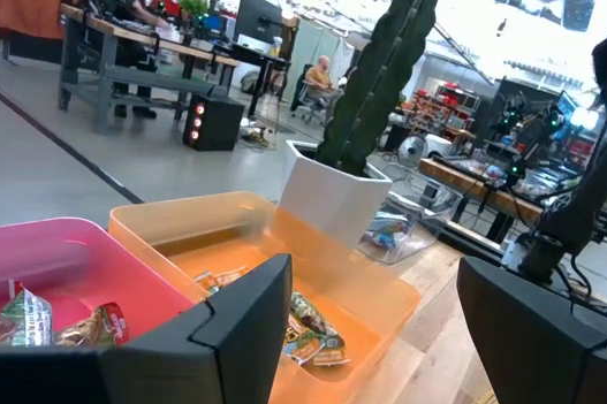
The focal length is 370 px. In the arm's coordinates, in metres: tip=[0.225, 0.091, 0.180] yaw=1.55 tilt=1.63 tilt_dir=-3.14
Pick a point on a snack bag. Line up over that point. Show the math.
Snack bag: at (22, 322)
Where the gripper would land: below the image
Offset right in the image ~ -0.174 m
Offset up in the image ~ 0.100 m
Image right, in the arm's axes = (cos(yaw), sin(yaw)) = (cos(1.55), sin(1.55)) = (0.021, 1.000)
Image up, in the arm's axes = (-sin(yaw), cos(yaw)) = (-1.000, 0.021)
Move = offset right * image right + offset up * image up = -0.174 * (0.021, 1.000) + 0.100 * (-1.000, 0.021) = (-0.104, -0.172) m
Target = tip + move = (0.225, 0.091) + (-0.104, -0.172) = (0.121, -0.081) m
Distance to move = sqrt((-0.104)**2 + (-0.172)**2) = 0.201 m
Lined up before moving (within 0.02 m)? 0.201 >= 0.02, so no
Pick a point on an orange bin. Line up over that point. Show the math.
Orange bin: at (217, 234)
Where the gripper would land: below the image
Offset right in the image ~ -0.127 m
Offset up in the image ~ 0.330 m
Image right, in the arm's axes = (cos(yaw), sin(yaw)) = (cos(1.55), sin(1.55)) = (0.021, 1.000)
Image up, in the arm's axes = (-sin(yaw), cos(yaw)) = (-1.000, 0.021)
Move = offset right * image right + offset up * image up = -0.127 * (0.021, 1.000) + 0.330 * (-1.000, 0.021) = (-0.333, -0.120) m
Target = tip + move = (0.225, 0.091) + (-0.333, -0.120) = (-0.108, -0.029) m
Distance to move = sqrt((-0.333)**2 + (-0.120)**2) = 0.354 m
Lined up before moving (within 0.02 m)? 0.354 >= 0.02, so no
